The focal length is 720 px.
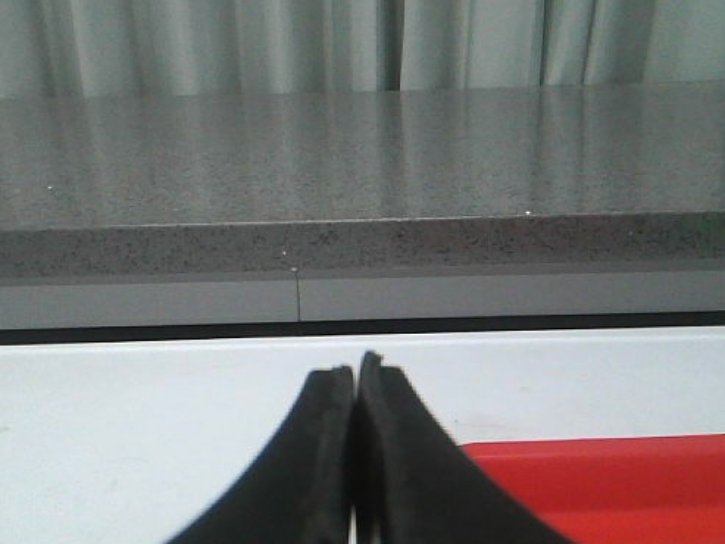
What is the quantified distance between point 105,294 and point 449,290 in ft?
0.893

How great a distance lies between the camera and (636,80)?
3.819ft

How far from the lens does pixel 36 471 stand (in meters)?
0.433

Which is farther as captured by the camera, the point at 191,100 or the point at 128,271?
the point at 191,100

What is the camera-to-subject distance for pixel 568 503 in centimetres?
38.7

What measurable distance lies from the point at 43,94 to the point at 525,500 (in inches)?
40.42

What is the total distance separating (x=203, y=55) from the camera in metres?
1.097

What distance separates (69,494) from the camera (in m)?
0.414

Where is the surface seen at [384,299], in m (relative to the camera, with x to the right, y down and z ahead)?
(0.018, 0.022, 0.579)

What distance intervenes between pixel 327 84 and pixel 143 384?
0.742 m

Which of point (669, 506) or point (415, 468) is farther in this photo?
point (669, 506)

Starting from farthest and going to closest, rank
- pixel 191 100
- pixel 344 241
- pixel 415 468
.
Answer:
pixel 191 100, pixel 344 241, pixel 415 468

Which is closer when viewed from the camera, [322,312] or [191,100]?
[322,312]

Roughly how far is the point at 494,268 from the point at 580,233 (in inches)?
2.69

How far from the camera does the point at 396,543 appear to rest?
2.81 inches

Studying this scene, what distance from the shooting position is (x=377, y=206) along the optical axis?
1.882 feet

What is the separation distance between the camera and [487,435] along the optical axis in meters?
0.454

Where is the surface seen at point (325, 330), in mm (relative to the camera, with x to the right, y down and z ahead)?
(-30, 48, 593)

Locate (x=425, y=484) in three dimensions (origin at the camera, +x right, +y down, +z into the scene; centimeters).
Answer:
(0.7, 2.4, 8.1)

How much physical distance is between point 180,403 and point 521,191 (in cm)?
31.6

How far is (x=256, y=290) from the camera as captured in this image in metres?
0.571

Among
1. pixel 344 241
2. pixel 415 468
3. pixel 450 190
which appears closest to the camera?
pixel 415 468

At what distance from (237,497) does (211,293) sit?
1.650 feet
